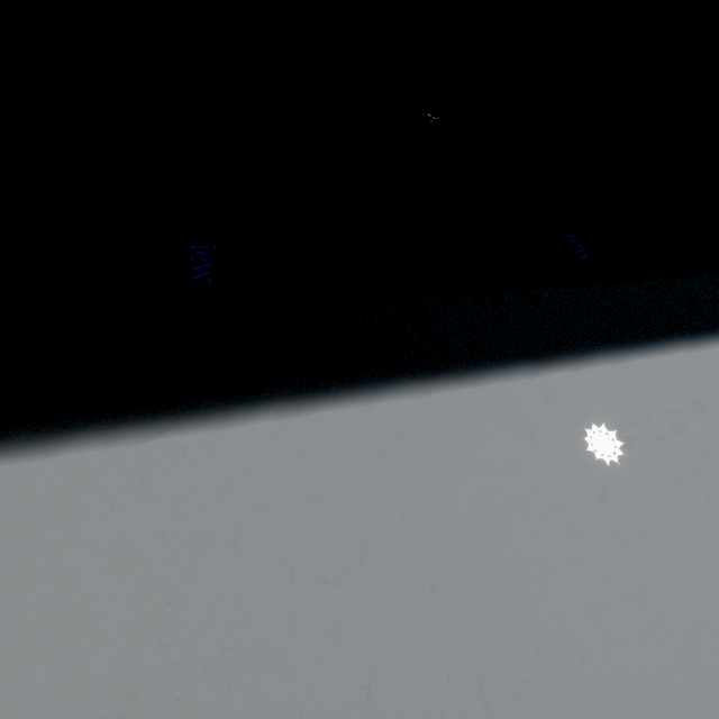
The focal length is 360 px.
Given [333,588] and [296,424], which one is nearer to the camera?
[333,588]

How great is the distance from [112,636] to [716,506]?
103 inches

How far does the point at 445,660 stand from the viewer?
1.26m

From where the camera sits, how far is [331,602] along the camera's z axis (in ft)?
4.21

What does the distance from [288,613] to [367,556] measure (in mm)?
332

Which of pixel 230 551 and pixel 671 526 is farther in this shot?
pixel 671 526

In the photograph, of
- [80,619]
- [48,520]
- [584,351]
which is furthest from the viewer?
[584,351]

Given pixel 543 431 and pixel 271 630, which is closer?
pixel 271 630

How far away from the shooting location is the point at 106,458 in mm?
1368

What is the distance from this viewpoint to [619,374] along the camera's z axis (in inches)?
83.3

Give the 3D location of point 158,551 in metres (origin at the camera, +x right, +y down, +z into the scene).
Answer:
(-0.70, 0.67, 1.26)

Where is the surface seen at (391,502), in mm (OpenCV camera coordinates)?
(132, 593, 1487)

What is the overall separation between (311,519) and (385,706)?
0.61m

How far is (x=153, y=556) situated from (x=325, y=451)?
702mm

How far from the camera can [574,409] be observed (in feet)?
6.26

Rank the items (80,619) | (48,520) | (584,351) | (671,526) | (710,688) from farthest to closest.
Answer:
(584,351)
(671,526)
(710,688)
(48,520)
(80,619)

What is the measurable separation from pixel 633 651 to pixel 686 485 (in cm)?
88

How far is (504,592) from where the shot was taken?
4.61 ft

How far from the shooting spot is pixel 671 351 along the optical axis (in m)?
2.29

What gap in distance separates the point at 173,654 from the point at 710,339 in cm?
340

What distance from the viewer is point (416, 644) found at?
1268 mm

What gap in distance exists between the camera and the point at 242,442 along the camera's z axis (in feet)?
4.90

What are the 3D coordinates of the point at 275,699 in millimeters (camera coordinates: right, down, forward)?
(-261, 1058, 1119)
